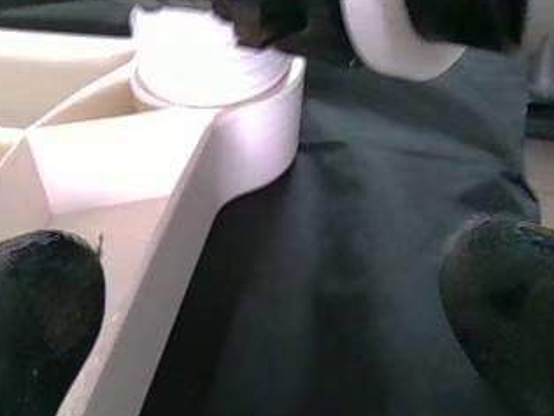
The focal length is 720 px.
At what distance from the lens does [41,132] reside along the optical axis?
8.82 inches

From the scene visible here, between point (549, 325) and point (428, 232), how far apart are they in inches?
7.46

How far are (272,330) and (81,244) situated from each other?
14.2 cm

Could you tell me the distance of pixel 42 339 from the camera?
78 millimetres

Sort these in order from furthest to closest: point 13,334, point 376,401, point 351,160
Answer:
point 351,160 → point 376,401 → point 13,334

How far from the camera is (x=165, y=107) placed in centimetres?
23.8

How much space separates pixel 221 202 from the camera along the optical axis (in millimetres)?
269

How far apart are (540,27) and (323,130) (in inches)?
7.56

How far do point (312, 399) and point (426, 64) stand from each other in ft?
0.350

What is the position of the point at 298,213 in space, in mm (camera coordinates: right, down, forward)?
(8, 2, 276)

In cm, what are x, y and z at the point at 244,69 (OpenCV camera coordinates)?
(-1.1, -4.5, 23.4)

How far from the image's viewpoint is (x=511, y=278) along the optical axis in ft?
0.271

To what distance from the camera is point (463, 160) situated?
29.8 cm

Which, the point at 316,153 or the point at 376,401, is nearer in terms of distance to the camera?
the point at 376,401

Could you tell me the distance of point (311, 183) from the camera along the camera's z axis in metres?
0.290

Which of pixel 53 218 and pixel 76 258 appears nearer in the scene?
pixel 76 258

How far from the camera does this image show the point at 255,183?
272 millimetres

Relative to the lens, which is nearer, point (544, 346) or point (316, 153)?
point (544, 346)

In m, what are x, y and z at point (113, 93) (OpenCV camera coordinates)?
(-0.058, -0.040, 0.249)

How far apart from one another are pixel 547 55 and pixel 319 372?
124 millimetres

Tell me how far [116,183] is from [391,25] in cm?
13.0

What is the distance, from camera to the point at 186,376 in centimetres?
22.0

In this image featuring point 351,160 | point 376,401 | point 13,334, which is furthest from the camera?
point 351,160
